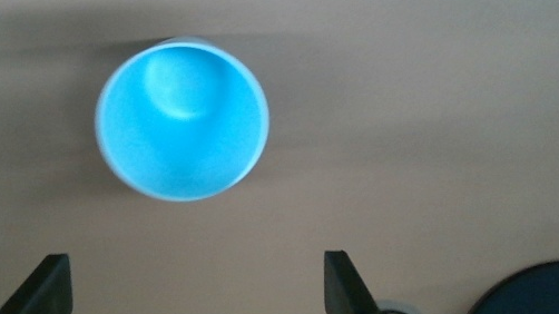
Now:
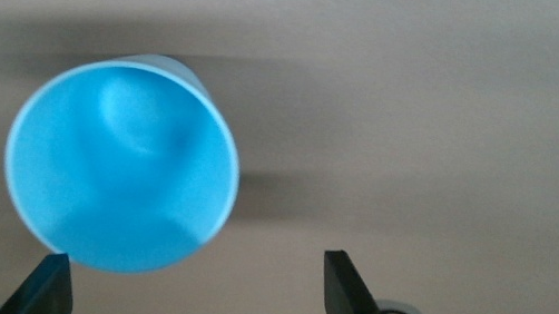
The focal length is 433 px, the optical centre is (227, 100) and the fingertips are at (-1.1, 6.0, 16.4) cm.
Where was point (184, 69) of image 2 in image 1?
[213, 44]
